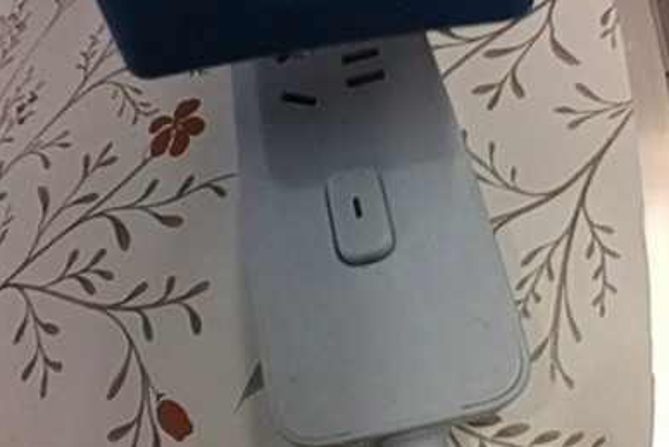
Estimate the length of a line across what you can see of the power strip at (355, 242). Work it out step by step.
True span ≈ 4.3 cm
Opposite edges: (247, 265), (487, 215)
Span in pixels = √((487 - 247)² + (265 - 215)²) = 245 px
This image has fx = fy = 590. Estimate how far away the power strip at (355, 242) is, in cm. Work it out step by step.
Depth = focal length · true span / span in pixels = 590 · 4.3 / 245 = 10.4 cm
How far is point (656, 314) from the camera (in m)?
0.120
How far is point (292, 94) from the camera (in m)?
0.116
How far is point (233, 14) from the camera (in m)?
0.071
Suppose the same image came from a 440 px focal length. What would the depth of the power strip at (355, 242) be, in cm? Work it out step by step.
Depth = focal length · true span / span in pixels = 440 · 4.3 / 245 = 7.7 cm
